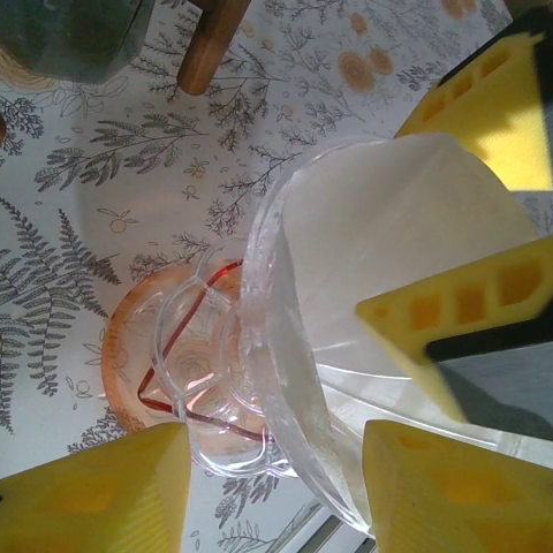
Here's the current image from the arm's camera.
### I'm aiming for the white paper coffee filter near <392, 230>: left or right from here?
right

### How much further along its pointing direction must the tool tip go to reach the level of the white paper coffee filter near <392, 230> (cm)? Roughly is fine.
approx. 6 centimetres

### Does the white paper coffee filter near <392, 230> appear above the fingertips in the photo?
yes

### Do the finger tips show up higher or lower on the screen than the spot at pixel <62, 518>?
higher

